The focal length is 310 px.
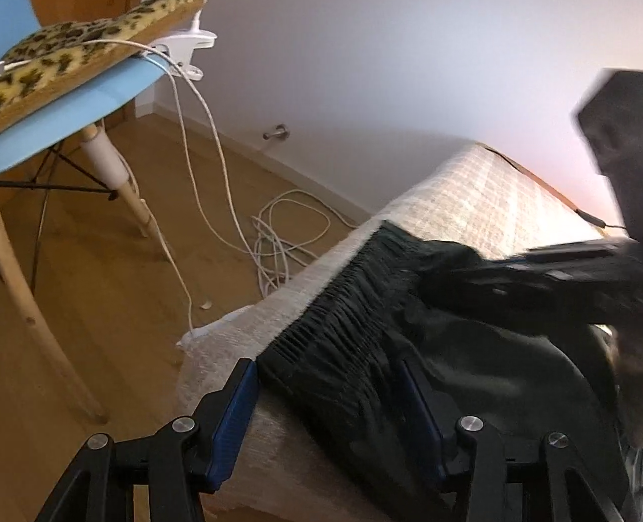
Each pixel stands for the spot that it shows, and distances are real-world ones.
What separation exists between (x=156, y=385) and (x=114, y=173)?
1.104 ft

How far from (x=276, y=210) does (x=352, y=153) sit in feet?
0.75

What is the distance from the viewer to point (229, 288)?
56.2 cm

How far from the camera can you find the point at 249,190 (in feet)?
2.52

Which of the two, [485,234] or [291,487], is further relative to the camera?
[485,234]

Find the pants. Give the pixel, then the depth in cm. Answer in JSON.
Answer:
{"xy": [349, 353], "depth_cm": 11.7}

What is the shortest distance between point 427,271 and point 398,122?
50.5 cm

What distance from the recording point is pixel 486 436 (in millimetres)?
60

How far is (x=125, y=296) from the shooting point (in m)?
0.50

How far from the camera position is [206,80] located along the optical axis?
771 millimetres

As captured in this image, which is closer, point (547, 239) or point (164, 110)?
point (547, 239)

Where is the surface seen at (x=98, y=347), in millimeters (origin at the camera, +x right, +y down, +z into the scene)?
(-392, 141, 418)

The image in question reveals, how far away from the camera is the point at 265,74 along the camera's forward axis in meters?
0.67

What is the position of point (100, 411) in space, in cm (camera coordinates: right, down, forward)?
(-35.9, 23.1, 35.4)

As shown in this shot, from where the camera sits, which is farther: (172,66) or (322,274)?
(172,66)

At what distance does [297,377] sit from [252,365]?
0.02 m

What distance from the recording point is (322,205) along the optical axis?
78.4 centimetres

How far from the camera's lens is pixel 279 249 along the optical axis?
0.65 m
